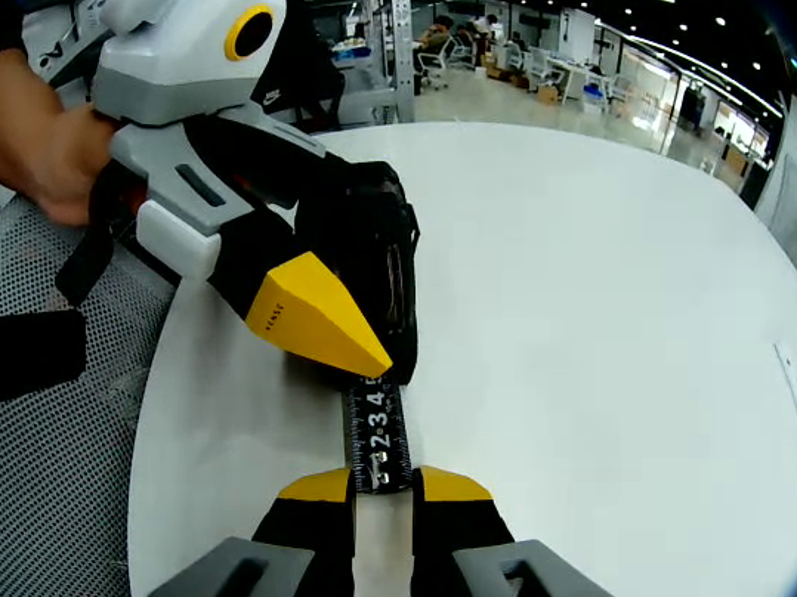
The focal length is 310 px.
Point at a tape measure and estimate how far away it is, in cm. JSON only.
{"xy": [379, 458], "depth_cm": 11.1}
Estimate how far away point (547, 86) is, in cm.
274.8
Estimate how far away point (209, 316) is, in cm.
19.1
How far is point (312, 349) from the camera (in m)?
0.101
